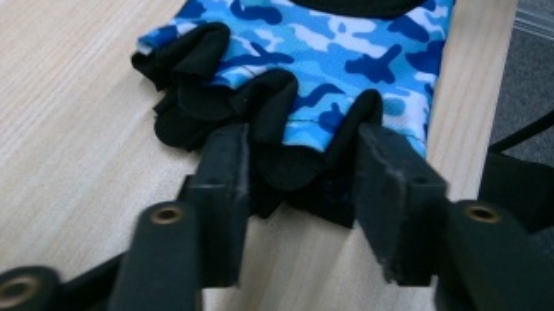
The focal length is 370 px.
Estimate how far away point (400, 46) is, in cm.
12.9
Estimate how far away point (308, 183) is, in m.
0.094
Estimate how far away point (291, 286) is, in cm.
10.4
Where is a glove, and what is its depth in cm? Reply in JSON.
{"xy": [294, 52], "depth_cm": 12.8}
